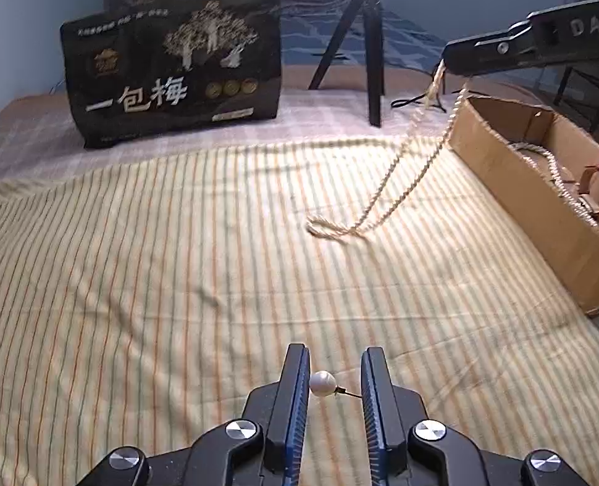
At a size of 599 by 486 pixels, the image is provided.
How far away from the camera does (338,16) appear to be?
3.478ft

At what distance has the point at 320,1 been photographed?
3.403 ft

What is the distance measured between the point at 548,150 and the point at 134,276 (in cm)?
50.0

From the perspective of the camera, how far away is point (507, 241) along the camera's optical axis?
11.62 inches

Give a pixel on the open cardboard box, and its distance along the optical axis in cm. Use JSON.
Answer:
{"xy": [564, 242], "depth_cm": 25.1}

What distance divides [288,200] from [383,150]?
130mm

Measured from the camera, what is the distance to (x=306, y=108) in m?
0.47

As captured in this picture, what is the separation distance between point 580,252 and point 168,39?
430 mm

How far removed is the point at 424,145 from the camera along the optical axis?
40.4cm

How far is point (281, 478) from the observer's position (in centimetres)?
6.5

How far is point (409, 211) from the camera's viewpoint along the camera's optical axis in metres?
0.32

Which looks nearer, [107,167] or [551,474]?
[551,474]

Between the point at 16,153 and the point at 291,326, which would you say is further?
the point at 16,153

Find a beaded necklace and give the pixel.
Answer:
(359, 227)

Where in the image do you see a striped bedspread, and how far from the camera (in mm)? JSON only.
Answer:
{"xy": [145, 303], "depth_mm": 234}

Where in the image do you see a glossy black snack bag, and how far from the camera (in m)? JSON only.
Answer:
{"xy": [172, 70], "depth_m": 0.363}

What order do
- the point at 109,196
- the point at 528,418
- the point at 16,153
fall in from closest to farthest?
the point at 528,418, the point at 109,196, the point at 16,153

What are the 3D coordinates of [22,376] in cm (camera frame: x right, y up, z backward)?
(-17.8, -8.1, -18.3)

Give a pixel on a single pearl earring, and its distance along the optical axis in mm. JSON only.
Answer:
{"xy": [322, 383], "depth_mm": 119}

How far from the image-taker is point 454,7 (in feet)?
5.05

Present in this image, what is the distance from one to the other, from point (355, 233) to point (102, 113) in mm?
297

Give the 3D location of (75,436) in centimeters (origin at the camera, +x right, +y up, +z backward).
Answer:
(-12.8, -10.4, -16.4)
